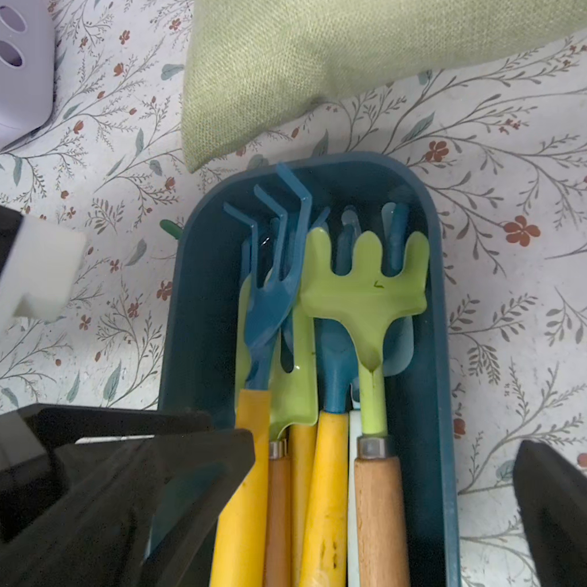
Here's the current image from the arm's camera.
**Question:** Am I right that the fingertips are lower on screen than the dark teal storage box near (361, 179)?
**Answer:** Yes.

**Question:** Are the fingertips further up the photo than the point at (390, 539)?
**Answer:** Yes.

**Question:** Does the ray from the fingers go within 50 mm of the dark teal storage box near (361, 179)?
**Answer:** yes

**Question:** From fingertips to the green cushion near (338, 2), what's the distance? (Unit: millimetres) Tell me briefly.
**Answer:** Looks like 195 mm.

